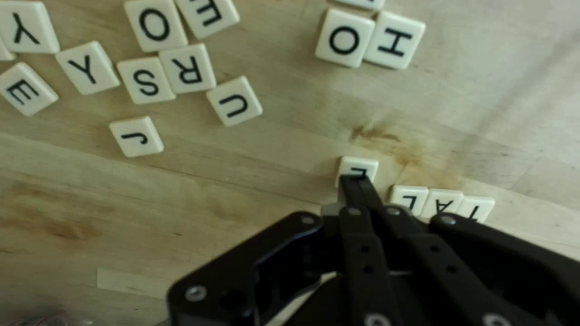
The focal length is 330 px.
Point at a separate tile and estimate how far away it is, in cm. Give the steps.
Pixel: (358, 164)
Opposite edges: (337, 171), (376, 175)
Size in pixels = √((376 - 337)² + (175 - 171)²) = 39 px
Actual size ≈ 2.0 cm
Distance = focal length × actual size / size in pixels = 330 × 2.0 / 39 = 16.9 cm
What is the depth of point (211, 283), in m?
0.09
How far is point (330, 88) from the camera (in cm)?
14.4
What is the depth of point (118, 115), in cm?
15.2
